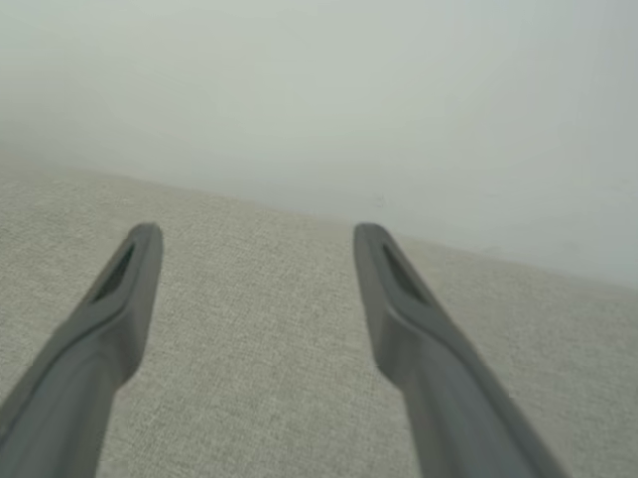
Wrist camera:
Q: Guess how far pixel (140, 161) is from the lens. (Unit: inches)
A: 24.4 in
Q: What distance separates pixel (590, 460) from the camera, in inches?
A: 9.6 in
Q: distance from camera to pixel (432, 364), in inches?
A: 3.0 in
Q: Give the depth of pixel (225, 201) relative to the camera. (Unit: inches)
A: 17.1 in
